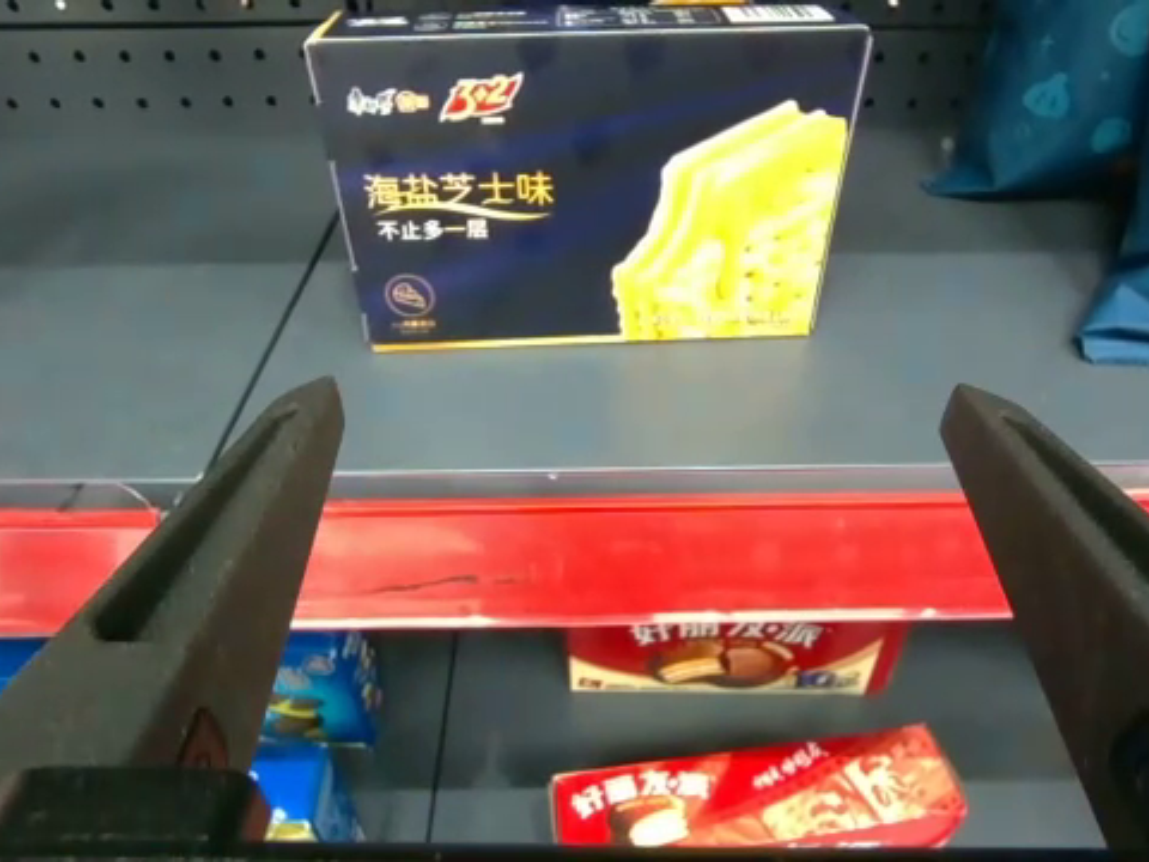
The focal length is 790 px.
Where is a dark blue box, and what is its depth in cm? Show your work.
Pixel: (585, 178)
Edges: (333, 183), (845, 165)
Apparent span = √((845 - 333)² + (183 - 165)²) = 512 px
True span ≈ 15.7 cm
Distance from the camera = focal length · true span / apparent span = 790 · 15.7 / 512 = 24.2 cm
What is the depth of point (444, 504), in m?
0.228
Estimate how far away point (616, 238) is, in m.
0.253
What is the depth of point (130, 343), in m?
0.285
